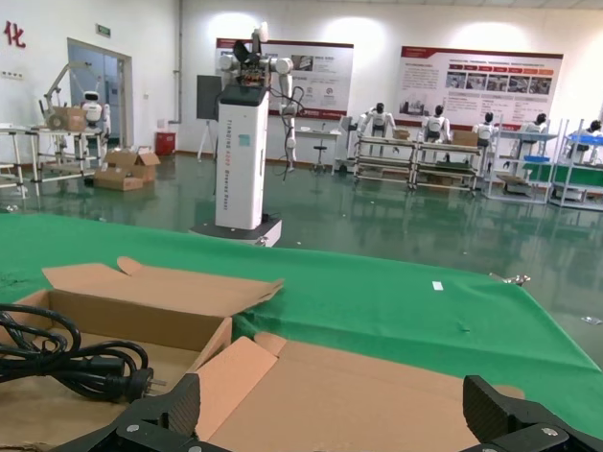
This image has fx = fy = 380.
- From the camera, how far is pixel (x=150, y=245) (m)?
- 0.805 m.
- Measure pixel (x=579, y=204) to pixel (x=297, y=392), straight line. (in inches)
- 245.7 in.
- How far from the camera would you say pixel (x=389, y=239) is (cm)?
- 356.0 cm.
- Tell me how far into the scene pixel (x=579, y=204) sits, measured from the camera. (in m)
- 5.217 m.
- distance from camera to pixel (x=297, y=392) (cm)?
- 38.2 cm.
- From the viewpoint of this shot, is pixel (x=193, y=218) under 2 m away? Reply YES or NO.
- NO.
